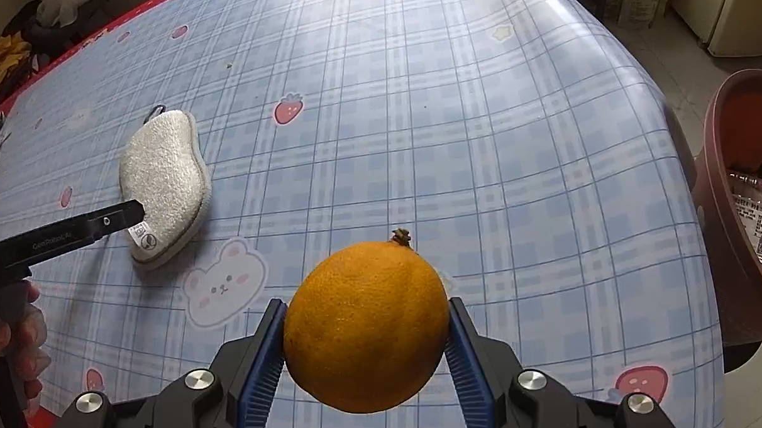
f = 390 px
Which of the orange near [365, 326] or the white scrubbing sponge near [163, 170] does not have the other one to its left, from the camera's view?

the white scrubbing sponge

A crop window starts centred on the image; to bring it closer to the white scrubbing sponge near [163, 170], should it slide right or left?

left

